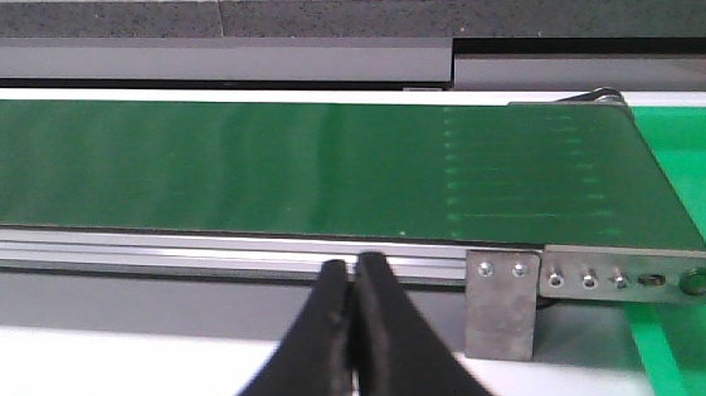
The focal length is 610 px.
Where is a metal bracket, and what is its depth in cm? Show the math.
Location: (501, 277)
Edges: (467, 305), (535, 305)
Span in pixels = 535 - 467 = 68 px
Physical span ≈ 3.1 cm
Depth = focal length × physical span / span in pixels = 610 × 3.1 / 68 = 27.8 cm
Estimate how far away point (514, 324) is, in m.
0.295
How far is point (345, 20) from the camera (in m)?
0.545
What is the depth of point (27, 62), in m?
0.630
